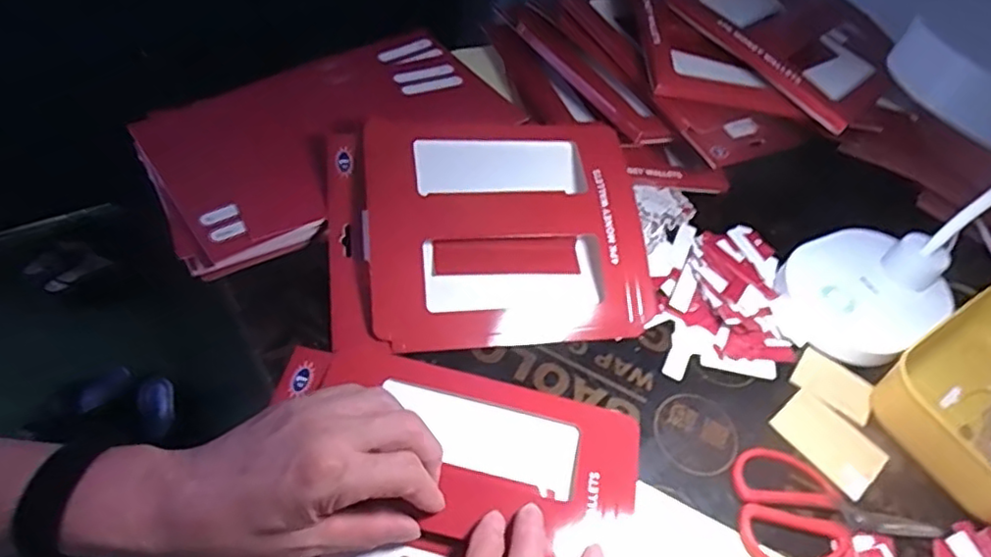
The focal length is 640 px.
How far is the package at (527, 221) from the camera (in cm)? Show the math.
Edge pixels: (364, 234), (642, 234)
Actual size ~ 22.9 cm
Size in the image = 642 - 364 = 278 px
Distance = focal length * actual size / size in the image = 640 * 22.9 / 278 = 52.7 cm
